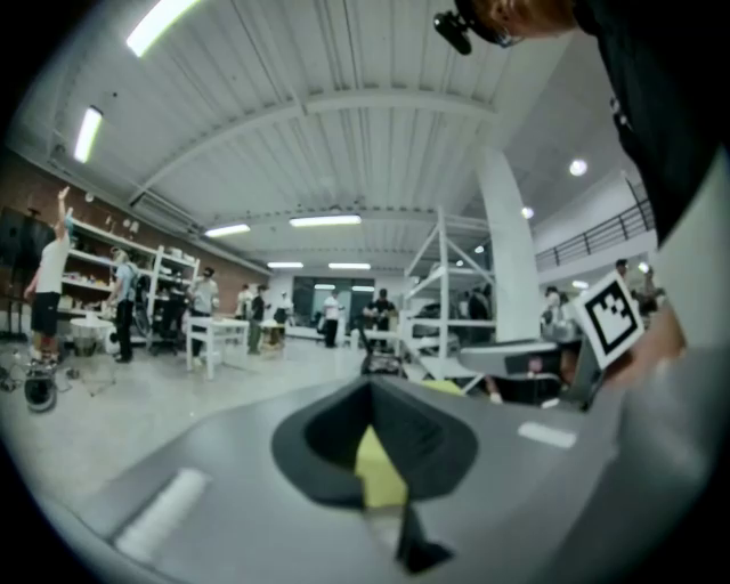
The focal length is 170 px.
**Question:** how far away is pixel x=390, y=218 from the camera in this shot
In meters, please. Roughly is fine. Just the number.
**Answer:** 2.74

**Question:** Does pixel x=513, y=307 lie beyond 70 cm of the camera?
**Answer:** yes

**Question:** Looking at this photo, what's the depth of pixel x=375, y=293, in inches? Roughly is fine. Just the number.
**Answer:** 209

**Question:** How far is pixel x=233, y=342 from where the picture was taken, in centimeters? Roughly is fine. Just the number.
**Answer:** 353

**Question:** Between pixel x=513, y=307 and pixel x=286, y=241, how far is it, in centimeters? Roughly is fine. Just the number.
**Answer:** 475

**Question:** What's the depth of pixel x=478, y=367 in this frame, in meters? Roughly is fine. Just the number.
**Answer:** 0.16

